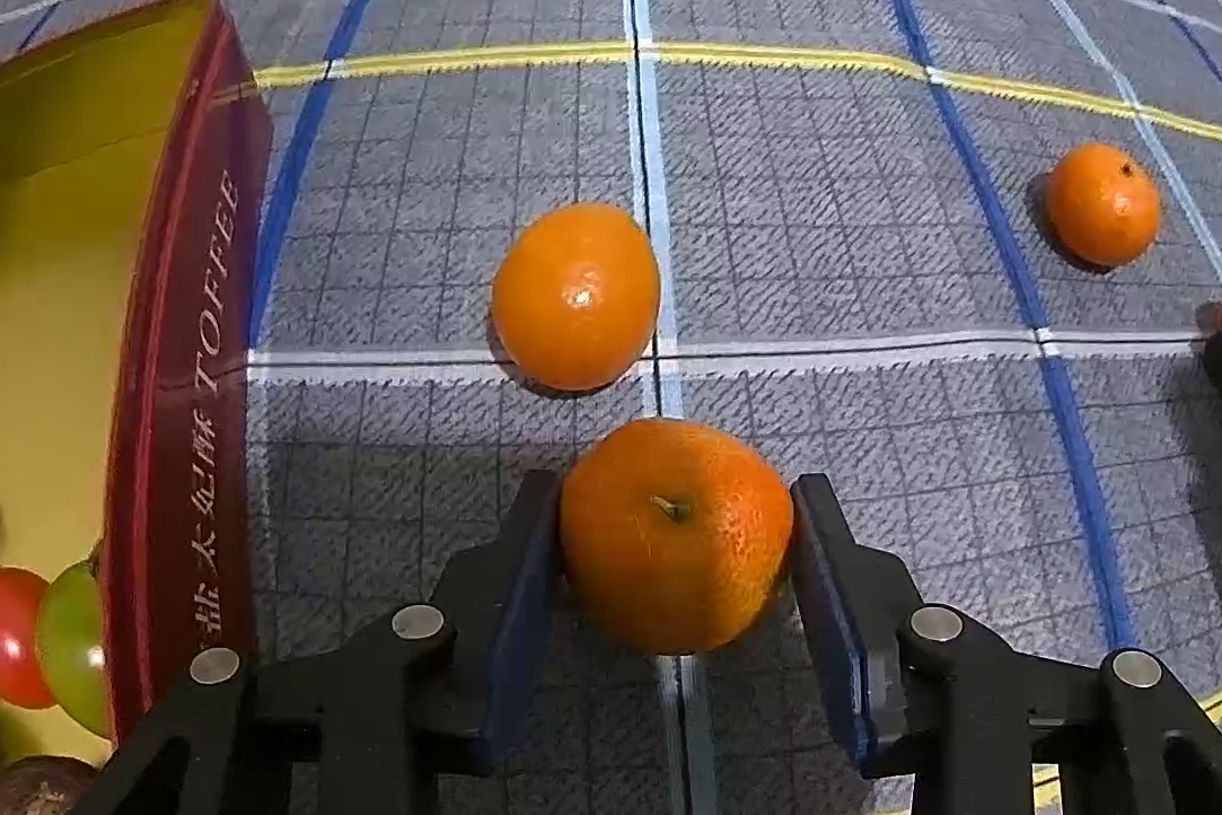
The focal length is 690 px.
object width the large orange mandarin at (673,520): 0.037 metres
